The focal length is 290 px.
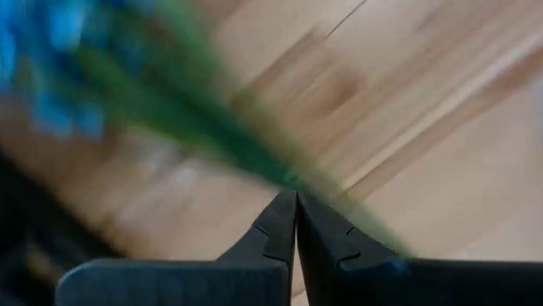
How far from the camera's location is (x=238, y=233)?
192 mm

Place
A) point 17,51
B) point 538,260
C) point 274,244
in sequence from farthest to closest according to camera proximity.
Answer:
point 538,260 → point 17,51 → point 274,244

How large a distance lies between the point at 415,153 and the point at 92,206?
0.205 meters

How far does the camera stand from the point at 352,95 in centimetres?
16.7

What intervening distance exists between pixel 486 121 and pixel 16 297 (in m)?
0.301

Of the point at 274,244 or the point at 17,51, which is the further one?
the point at 17,51

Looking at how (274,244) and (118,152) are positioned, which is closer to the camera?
(274,244)

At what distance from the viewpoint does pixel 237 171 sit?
0.587 feet

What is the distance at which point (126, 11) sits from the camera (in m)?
0.143

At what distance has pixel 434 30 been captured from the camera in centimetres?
15.7

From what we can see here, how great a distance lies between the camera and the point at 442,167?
0.595ft

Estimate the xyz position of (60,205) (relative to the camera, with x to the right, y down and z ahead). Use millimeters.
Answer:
(-130, 32, 175)

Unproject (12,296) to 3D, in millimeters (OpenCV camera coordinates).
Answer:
(-154, 85, 168)

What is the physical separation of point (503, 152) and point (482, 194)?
29 mm

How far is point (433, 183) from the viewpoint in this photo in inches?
7.27

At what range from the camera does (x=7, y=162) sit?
16.5 centimetres

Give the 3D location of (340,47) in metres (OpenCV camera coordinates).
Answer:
(0.038, -0.058, 0.158)

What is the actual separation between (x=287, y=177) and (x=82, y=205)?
5.08 inches

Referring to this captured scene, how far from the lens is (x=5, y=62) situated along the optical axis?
146 millimetres

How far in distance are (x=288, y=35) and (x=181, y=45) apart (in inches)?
2.27

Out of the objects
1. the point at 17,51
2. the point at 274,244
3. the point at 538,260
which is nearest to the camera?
the point at 274,244

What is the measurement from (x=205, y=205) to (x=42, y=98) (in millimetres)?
107
